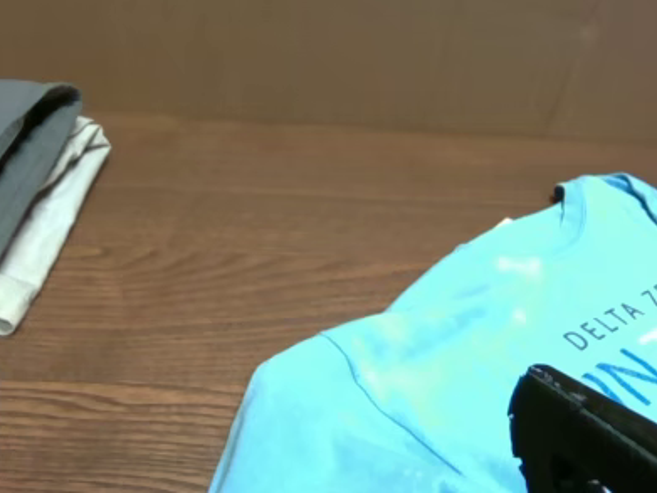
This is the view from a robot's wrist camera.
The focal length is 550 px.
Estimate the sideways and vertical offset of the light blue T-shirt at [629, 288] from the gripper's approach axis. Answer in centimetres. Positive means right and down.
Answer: [27.5, 16.9]
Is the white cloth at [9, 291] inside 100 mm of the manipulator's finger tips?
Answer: No.
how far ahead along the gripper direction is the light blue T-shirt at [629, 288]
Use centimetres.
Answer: 26.0
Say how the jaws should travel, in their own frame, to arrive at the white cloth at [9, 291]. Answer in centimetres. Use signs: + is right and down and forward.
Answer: [-15.2, 12.8, 19.9]
